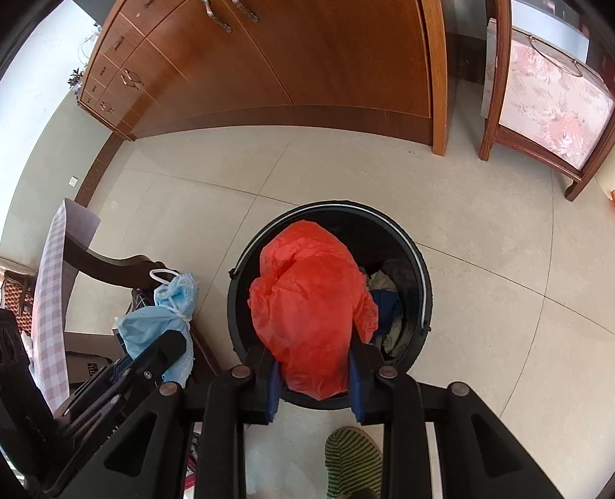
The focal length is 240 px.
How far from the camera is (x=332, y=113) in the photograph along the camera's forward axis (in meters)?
0.598

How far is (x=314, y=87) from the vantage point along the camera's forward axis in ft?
1.707

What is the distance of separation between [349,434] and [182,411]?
0.439 m

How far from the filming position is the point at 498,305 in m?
0.362

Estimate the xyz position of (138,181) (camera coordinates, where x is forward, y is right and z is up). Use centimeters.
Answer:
(116.9, -102.0, 42.8)

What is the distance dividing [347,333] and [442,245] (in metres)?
0.447

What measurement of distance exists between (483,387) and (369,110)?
67.2cm

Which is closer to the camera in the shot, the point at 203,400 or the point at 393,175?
the point at 203,400

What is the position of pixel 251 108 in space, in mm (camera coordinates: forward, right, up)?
(711, -190, 483)

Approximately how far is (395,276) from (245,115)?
76.1 centimetres

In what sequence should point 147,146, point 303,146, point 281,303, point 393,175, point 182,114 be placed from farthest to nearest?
point 147,146
point 182,114
point 303,146
point 393,175
point 281,303

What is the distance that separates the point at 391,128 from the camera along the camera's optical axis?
0.549 meters

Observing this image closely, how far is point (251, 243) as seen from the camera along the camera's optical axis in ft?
1.029

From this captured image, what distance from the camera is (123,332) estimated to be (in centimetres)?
11.8

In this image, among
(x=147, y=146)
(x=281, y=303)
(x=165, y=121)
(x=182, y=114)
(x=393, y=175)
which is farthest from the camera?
(x=147, y=146)

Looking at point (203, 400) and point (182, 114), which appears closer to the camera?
point (203, 400)

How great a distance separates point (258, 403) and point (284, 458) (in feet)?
1.830

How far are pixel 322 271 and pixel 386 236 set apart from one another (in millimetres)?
190

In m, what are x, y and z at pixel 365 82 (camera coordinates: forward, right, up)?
(0.435, 0.125, 0.372)

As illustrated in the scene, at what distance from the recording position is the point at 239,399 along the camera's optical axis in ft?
0.216

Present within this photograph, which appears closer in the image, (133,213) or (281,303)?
(281,303)

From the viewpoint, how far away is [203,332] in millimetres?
602

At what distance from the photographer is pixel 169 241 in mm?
796
